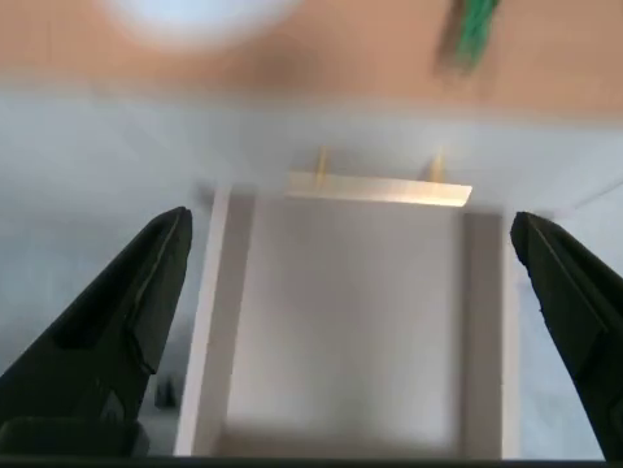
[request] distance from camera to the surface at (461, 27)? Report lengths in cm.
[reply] 26.3 cm
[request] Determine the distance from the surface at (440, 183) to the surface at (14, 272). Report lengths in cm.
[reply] 105.2 cm
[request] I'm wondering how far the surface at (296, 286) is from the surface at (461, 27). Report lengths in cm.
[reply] 43.6 cm
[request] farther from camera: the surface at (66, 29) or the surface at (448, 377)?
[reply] the surface at (448, 377)
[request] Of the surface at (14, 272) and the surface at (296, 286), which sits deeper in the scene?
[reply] the surface at (14, 272)
